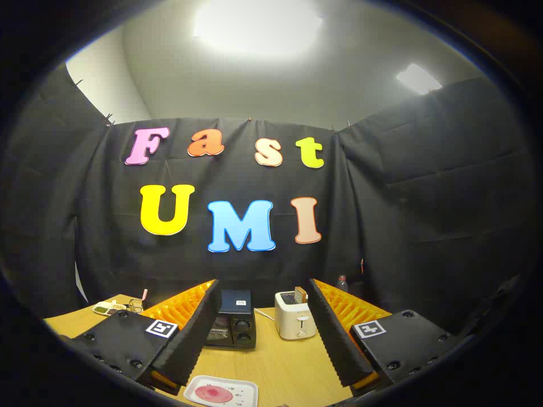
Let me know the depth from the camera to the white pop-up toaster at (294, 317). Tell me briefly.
Around 0.424 m.
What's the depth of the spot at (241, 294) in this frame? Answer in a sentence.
That's 0.550 m.
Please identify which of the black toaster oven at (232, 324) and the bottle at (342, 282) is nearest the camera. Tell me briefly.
Looks like the black toaster oven.
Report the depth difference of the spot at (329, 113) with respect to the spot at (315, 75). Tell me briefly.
Roughly 0.455 m farther from the camera.
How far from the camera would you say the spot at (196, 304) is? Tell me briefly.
Roughly 0.092 m from the viewpoint.
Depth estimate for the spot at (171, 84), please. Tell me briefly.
1.522 m, roughly.
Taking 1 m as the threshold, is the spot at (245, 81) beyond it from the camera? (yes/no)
Yes
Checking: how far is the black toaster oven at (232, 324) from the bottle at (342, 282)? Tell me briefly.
Around 0.426 m, point to point.
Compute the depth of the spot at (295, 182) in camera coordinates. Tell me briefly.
Estimated at 1.043 m.
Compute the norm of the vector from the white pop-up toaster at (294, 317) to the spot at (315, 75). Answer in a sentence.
It's about 2.312 m.
